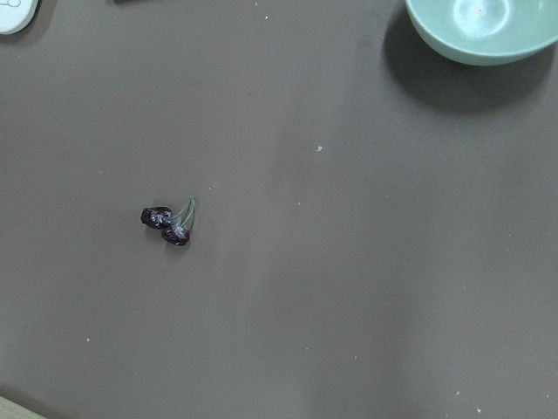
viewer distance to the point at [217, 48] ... 15 in.
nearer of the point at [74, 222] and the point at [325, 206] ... The point at [325, 206].
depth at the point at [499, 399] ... 12 in.
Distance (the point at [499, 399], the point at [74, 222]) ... 16 in.
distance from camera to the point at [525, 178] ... 13 in.
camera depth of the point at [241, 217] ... 15 in.
